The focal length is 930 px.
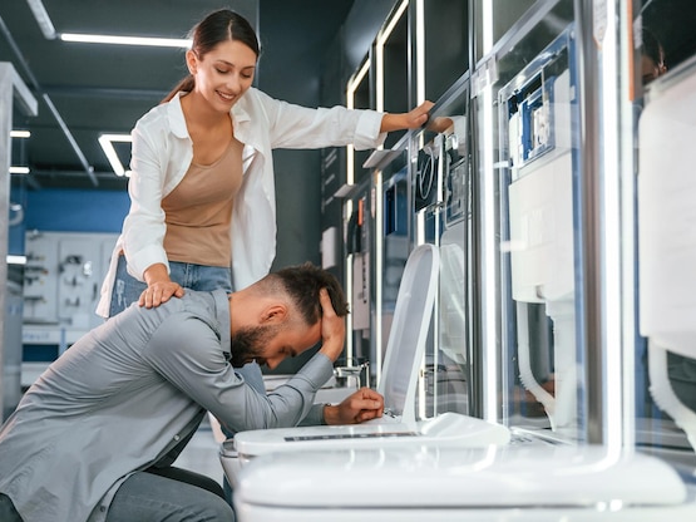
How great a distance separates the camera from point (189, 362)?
5.28 ft

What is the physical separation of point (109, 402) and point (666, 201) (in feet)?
3.35

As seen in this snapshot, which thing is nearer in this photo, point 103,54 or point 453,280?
point 453,280

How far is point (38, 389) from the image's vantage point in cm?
166

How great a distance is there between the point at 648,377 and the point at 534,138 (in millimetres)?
694

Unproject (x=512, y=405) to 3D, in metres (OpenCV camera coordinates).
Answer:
(0.39, 0.35, 2.22)

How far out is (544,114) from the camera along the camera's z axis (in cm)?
200

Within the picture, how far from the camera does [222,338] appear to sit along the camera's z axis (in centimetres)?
171

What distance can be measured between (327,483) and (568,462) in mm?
268

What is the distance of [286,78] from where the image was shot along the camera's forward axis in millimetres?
5533

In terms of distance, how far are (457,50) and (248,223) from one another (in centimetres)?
91

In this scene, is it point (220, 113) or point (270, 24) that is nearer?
point (220, 113)

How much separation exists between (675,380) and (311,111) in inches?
56.3

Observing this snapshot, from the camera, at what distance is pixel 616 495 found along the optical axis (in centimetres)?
95

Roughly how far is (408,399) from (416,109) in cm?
119

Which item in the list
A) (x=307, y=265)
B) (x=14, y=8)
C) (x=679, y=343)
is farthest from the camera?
(x=14, y=8)

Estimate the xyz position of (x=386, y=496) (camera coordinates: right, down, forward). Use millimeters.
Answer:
(40, 239, 948)

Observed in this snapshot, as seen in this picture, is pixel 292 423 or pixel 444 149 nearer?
pixel 292 423

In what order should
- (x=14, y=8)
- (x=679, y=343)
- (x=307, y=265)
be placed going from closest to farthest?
(x=679, y=343)
(x=307, y=265)
(x=14, y=8)

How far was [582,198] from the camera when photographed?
5.64ft

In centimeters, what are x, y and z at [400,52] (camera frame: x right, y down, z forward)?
(22, -88, 394)

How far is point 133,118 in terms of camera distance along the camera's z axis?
19.2 ft

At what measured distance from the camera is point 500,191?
227cm
